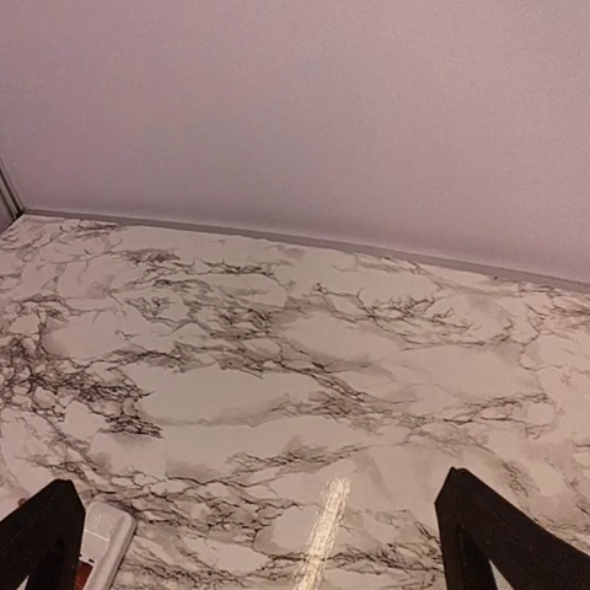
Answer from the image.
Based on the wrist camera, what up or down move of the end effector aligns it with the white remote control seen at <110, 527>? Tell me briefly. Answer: It's 0.24 m down.
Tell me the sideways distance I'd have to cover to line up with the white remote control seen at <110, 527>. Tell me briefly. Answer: Roughly 0.13 m to the left for the white remote control seen at <110, 527>.
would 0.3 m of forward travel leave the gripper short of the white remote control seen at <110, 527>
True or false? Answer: false
